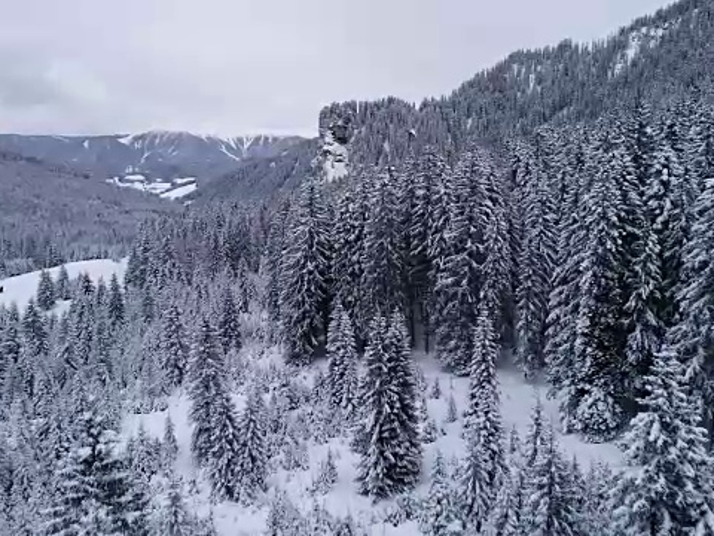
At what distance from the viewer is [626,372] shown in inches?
1178

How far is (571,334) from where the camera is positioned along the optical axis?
3181 cm

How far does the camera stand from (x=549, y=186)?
148 ft

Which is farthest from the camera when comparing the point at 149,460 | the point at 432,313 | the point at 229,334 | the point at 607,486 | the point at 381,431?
the point at 229,334

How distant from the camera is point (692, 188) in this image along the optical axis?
94.3 ft

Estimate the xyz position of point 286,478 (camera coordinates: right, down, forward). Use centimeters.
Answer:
(-402, 1207, 3367)

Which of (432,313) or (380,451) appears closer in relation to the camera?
(380,451)

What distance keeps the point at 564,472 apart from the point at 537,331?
63.4ft

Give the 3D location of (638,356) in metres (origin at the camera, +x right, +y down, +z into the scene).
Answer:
(14.23, 4.47, 28.60)

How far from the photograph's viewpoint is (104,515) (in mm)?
15532

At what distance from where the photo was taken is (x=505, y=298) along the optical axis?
4107 centimetres

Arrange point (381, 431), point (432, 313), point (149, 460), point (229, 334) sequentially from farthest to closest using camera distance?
point (229, 334) → point (432, 313) → point (149, 460) → point (381, 431)

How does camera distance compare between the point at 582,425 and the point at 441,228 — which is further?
the point at 441,228

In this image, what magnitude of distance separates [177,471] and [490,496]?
20484mm

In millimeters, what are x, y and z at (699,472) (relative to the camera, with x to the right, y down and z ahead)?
(9704, 5792, 15935)

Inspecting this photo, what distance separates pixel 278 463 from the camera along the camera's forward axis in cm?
3499

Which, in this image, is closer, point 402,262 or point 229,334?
point 402,262

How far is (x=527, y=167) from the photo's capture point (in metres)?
51.2

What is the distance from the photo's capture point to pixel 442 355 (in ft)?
138

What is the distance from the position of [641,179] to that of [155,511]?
3150 cm

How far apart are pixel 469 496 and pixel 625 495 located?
9111mm

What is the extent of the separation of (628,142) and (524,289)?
442 inches

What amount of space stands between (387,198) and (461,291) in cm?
986
